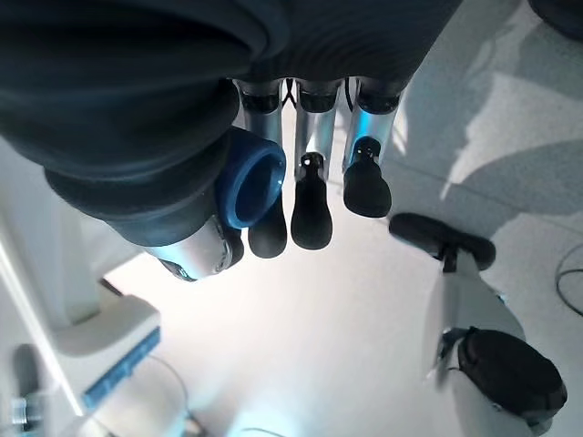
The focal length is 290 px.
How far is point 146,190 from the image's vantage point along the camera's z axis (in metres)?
0.06

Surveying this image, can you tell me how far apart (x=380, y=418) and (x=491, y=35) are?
103.6cm

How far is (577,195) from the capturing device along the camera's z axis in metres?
0.47

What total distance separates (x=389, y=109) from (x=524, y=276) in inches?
24.95

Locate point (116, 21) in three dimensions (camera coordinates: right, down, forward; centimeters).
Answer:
(-2.3, -3.0, 4.1)

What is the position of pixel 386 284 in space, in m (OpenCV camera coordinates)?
(0.263, 0.123, 0.693)

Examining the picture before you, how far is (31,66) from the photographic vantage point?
0.120 ft

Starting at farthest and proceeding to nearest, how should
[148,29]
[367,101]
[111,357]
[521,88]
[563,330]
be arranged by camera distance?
[563,330], [521,88], [111,357], [367,101], [148,29]

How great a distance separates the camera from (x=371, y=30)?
7.4 cm

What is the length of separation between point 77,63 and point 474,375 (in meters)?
0.34

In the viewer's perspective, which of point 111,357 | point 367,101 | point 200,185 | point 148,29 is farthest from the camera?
point 111,357

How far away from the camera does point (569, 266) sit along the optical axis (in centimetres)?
52.3

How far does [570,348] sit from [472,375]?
0.55 m

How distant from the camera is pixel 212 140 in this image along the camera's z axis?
2.50 inches

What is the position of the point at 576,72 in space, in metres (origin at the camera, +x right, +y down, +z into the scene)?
(0.429, -0.231, 0.400)

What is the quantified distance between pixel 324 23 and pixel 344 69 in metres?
0.02

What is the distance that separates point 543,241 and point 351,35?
0.65 metres

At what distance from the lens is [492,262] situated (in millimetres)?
569

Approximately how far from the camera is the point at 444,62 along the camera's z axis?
0.45 metres

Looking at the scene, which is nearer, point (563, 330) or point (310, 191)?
point (310, 191)

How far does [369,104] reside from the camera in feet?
0.40

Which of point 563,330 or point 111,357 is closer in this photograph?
point 111,357
